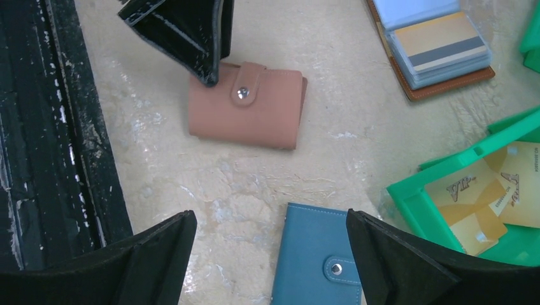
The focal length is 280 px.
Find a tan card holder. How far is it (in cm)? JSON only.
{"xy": [244, 111], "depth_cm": 26.4}
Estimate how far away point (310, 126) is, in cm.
29.1
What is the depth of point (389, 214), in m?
0.277
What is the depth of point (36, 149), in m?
0.273
